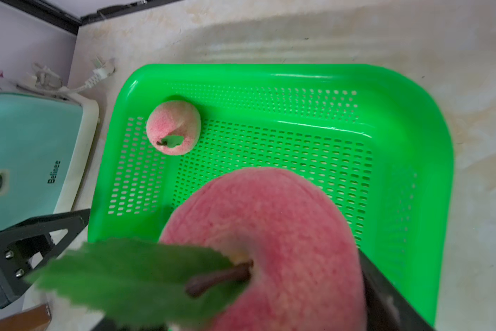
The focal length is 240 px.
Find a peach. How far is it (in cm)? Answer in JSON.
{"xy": [174, 122], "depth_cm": 31.7}
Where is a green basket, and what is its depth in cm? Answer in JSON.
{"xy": [348, 125], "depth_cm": 26.8}
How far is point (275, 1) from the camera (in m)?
0.350
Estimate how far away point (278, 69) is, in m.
0.220
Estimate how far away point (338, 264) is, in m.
0.067
